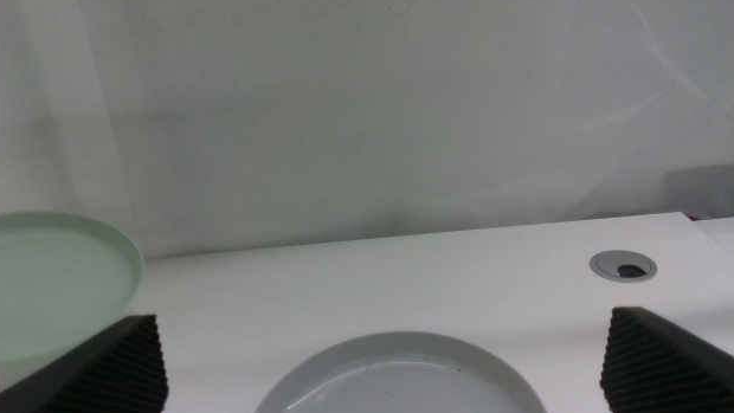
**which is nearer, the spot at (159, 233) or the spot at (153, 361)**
The spot at (153, 361)

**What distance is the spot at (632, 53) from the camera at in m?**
0.571 m

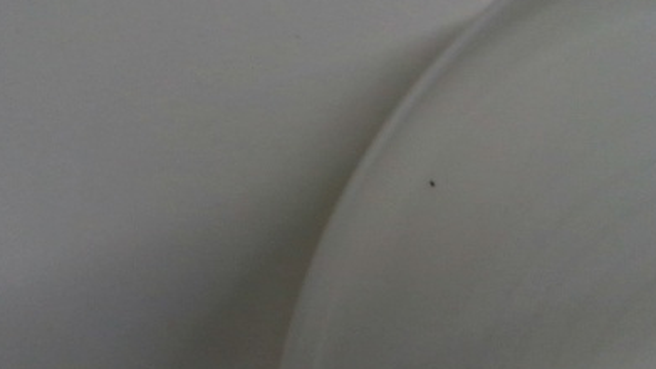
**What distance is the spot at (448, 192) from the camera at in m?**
0.135 m

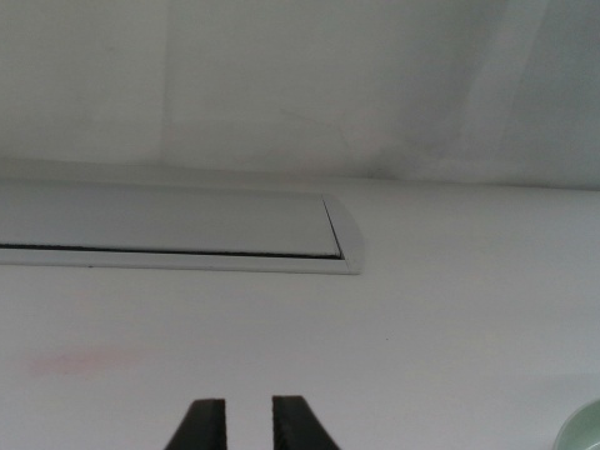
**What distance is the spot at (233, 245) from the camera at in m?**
0.436 m

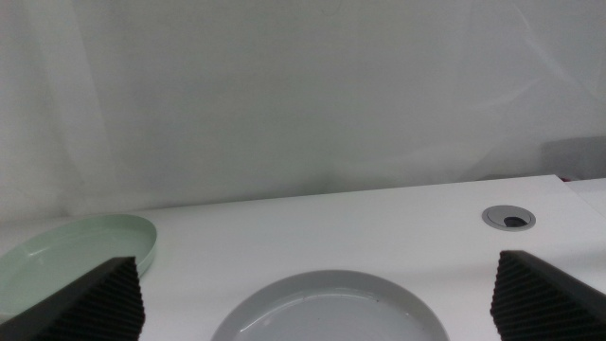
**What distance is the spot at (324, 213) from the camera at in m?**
0.555 m

